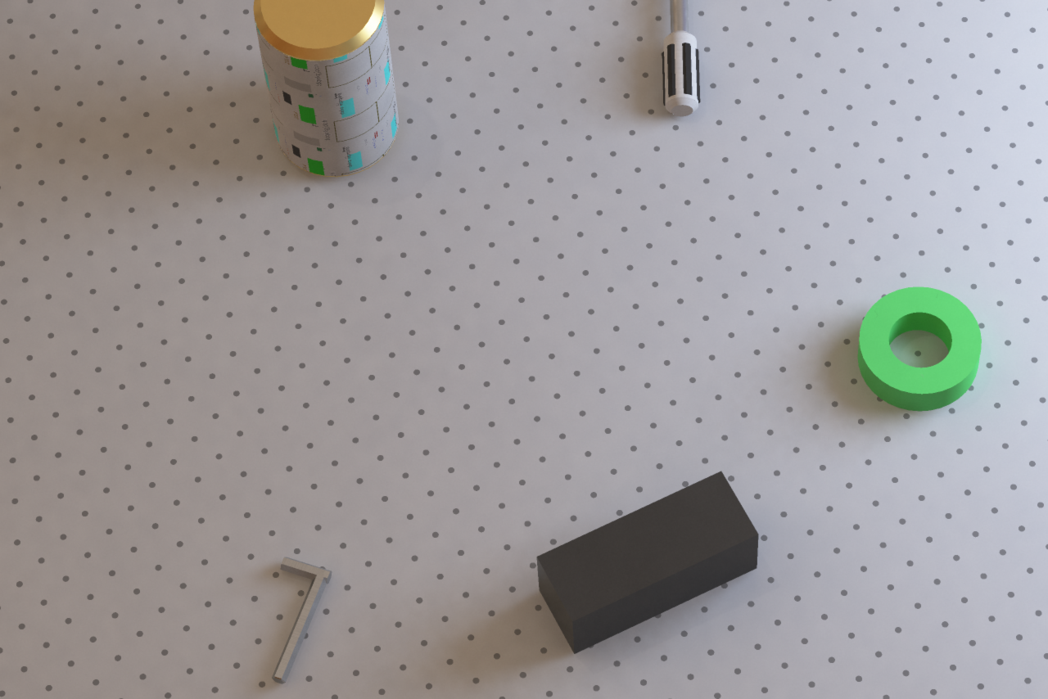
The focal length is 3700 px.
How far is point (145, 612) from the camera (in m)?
1.84
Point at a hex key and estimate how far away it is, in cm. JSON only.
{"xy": [304, 613], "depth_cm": 183.0}
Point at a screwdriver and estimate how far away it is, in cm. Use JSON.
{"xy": [680, 64], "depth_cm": 196.0}
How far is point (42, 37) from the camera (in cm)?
200.4
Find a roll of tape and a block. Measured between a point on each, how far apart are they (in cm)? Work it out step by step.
Roll of tape: pixel (930, 318), depth ≈ 188.7 cm
Block: pixel (648, 561), depth ≈ 180.1 cm
Offset across the image ≈ 18.9 cm
Depth offset = 188.7 - 180.1 = 8.6 cm
Total distance = √(offset across the image² + depth offset²) = √(18.9² + 8.6²) = 20.8 cm
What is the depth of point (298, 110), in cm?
189.9
